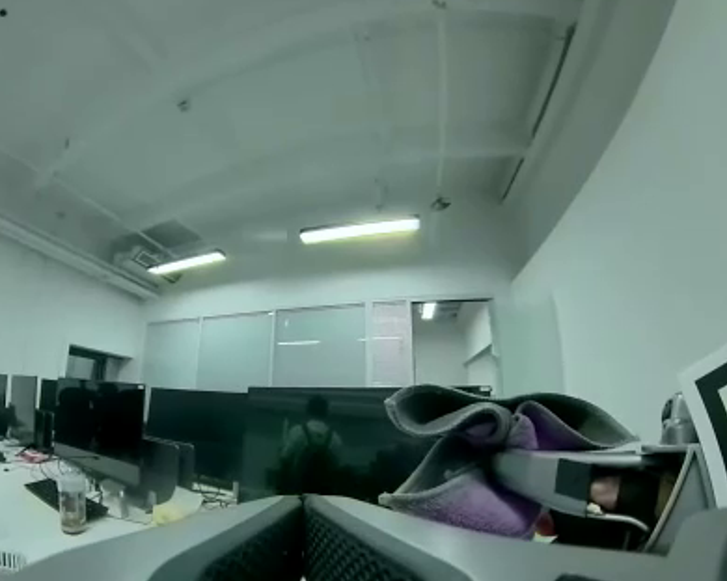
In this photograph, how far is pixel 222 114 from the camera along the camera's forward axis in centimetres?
243.6

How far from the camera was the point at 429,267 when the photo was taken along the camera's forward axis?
3840 mm

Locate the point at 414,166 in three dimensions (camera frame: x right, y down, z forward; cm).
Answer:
(63.4, -149.5, 347.7)

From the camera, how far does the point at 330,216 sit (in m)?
4.221

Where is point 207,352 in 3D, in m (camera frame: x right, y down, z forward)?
(-2.306, 0.865, 3.719)

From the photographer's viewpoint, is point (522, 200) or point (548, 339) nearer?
point (548, 339)

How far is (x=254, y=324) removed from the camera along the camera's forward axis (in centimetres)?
380.3

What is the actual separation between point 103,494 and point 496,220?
4.780m

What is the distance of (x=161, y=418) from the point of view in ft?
3.499

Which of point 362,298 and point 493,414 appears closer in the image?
point 493,414

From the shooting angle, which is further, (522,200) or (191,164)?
(522,200)

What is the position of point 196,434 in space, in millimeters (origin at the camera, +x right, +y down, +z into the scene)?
(-754, 642, 1024)

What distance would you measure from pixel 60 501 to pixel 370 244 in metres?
3.991

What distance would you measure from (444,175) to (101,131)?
3.890 metres

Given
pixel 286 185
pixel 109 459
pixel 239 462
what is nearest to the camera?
pixel 109 459

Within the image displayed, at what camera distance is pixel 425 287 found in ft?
12.266

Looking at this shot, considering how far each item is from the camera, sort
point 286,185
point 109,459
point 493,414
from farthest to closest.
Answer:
point 286,185 > point 109,459 > point 493,414

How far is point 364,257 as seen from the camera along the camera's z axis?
13.084 ft

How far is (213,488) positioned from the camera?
1.002 m

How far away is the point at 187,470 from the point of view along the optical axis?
0.765 meters

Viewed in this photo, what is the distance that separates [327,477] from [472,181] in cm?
412.4

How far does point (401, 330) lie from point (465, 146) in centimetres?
222.3

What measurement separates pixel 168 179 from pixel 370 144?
239.7 centimetres
